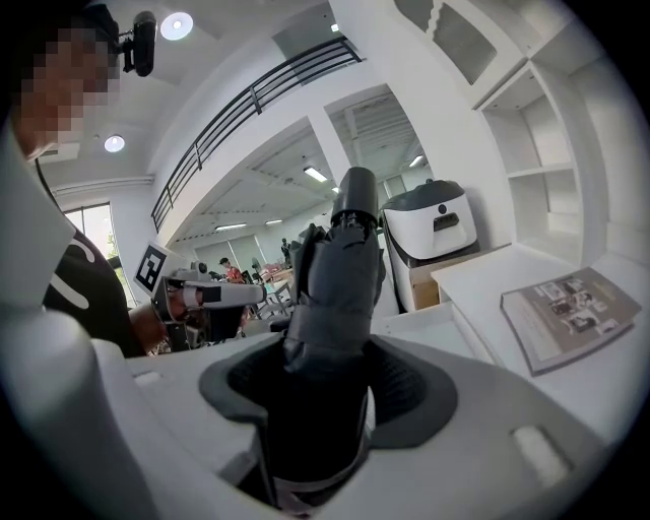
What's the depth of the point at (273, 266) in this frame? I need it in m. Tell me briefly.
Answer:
5.22m, roughly.
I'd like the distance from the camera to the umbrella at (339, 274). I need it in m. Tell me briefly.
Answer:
Somewhere near 0.09m.
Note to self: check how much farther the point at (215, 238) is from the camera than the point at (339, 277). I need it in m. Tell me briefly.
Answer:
Close to 4.54m.
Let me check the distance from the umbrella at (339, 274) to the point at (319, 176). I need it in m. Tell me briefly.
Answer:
Close to 3.86m.
